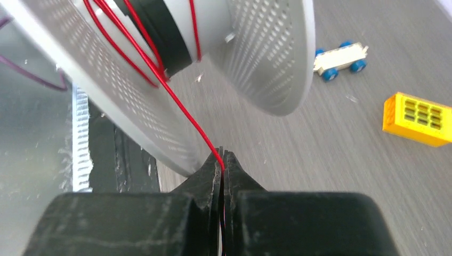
**In cm, how far is the white perforated spool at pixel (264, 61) from the fingertips along x, y and z, given camera axes x forward, y right, z up? Positive values mean it lies in that axis's positive direction from the fingertips.**
(-2.5, 2.3, 5.3)

